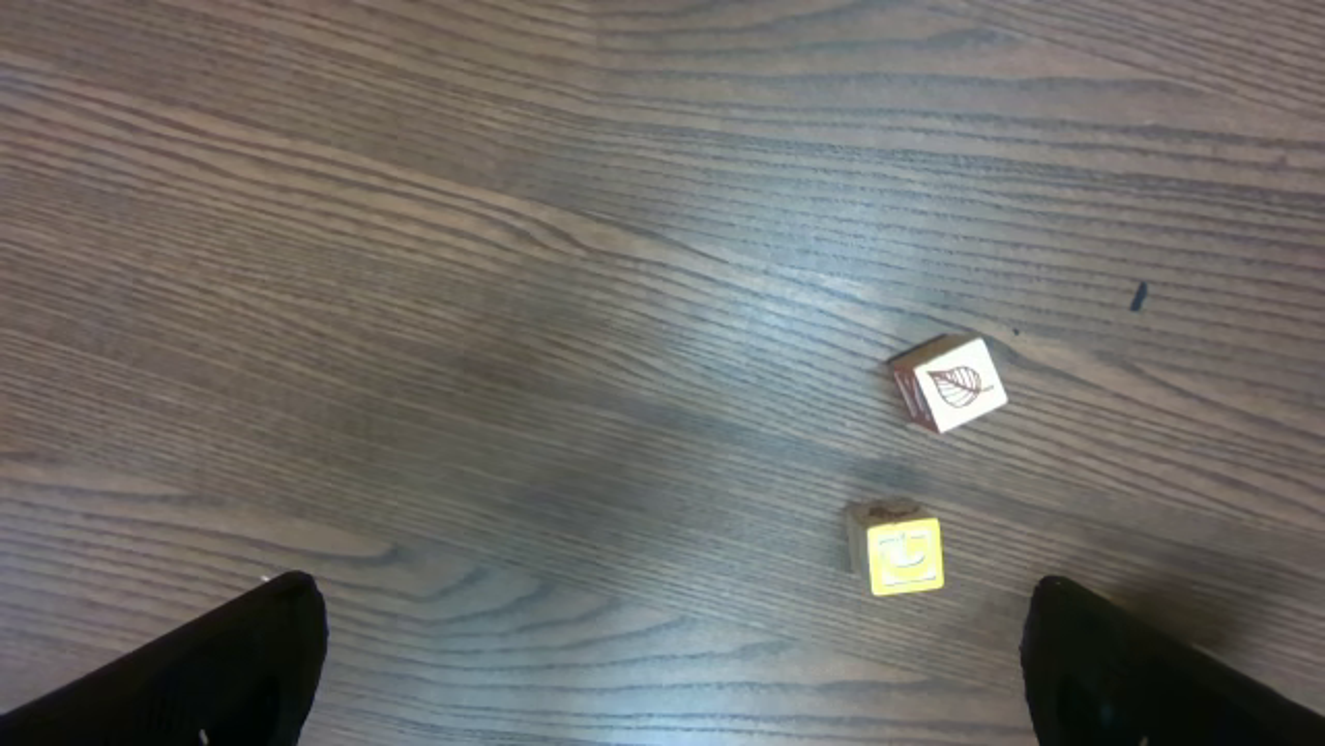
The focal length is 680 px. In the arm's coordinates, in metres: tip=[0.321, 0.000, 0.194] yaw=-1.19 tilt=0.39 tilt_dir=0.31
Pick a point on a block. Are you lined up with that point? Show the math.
Block: pixel (945, 374)
Where the gripper would land: (650, 421)
Gap right in the picture ≈ 0.118 m
Gap up in the picture ≈ 0.024 m
Picture right, in the arm's axes = (cos(yaw), sin(yaw)) = (cos(-1.19), sin(-1.19)) = (0.372, -0.928)
Picture up, in the arm's axes = (-sin(yaw), cos(yaw)) = (0.928, 0.372)
Move = gap right * picture right + gap up * picture up = 0.118 * (0.372, -0.928) + 0.024 * (0.928, 0.372) = (0.066, -0.101) m
New position = tip + move = (0.321, 0.000) + (0.066, -0.101) = (0.387, -0.101) m
Distance to move = sqrt(0.066^2 + (-0.101)^2) = 0.121 m
Lined up (within 0.02 m)? 0.121 >= 0.02, so no
